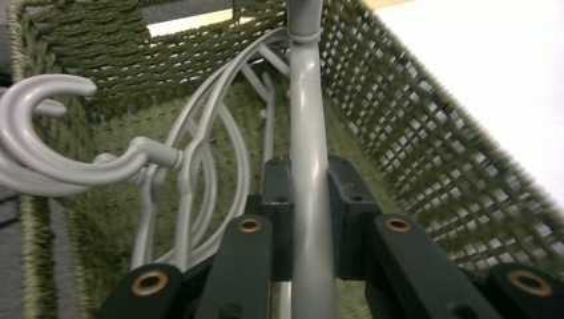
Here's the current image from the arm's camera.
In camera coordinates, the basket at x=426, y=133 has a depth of 8.8 in.
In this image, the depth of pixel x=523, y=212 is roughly 6.8 in.
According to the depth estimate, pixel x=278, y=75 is 13.4 in from the camera.
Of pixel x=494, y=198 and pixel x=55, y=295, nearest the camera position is pixel x=55, y=295.
